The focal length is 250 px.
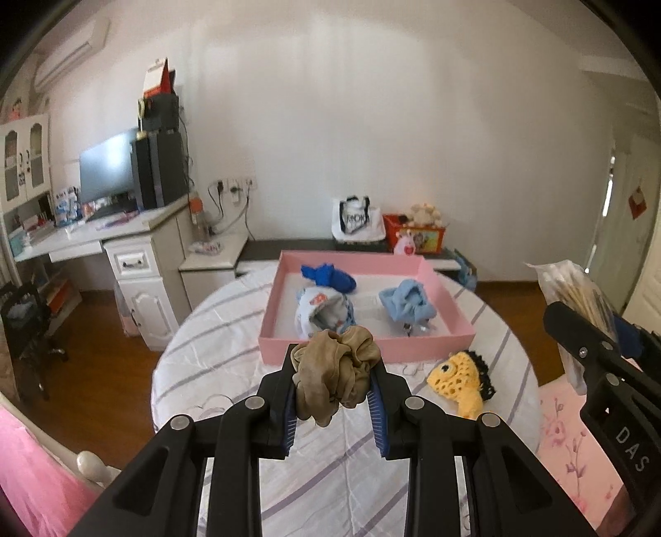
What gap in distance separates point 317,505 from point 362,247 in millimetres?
1482

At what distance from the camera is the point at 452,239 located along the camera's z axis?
1.869m

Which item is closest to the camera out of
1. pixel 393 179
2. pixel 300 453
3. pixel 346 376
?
pixel 346 376

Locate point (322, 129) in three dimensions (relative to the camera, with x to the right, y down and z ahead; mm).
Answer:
(-93, -993, 1376)

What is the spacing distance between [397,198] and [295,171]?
69.5cm

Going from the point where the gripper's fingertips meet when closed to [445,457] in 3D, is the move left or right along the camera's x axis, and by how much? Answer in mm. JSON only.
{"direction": "right", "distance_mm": 29}

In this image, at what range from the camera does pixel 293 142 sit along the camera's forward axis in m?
1.403

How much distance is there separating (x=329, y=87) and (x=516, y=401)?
5.601 ft

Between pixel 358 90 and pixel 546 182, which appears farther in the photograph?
pixel 546 182

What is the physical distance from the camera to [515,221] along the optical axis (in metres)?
1.820

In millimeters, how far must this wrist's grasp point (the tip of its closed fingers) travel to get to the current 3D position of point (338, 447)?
215

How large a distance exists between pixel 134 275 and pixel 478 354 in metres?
1.531

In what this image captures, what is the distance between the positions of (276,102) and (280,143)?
0.276m

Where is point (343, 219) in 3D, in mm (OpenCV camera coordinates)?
(36, -442, 1567)

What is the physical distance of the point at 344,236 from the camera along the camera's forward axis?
63.04 inches

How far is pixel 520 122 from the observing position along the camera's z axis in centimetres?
134.6

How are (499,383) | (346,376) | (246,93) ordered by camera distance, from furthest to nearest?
1. (246,93)
2. (499,383)
3. (346,376)

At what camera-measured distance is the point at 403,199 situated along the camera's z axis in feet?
5.488

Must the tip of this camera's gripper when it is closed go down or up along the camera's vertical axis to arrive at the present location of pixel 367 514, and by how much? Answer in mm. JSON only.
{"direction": "down", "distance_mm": 206}

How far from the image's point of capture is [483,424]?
6.7cm

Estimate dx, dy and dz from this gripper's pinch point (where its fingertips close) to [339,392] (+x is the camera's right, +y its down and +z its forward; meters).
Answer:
(0.001, 0.004, -0.033)

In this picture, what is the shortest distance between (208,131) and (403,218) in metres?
1.406

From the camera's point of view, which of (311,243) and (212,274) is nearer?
(212,274)

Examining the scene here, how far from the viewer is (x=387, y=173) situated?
1565 mm

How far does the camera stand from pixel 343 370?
0.099 m

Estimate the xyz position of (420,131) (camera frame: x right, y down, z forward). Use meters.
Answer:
(0.538, -1.045, 1.418)

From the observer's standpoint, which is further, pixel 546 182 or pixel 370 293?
pixel 546 182
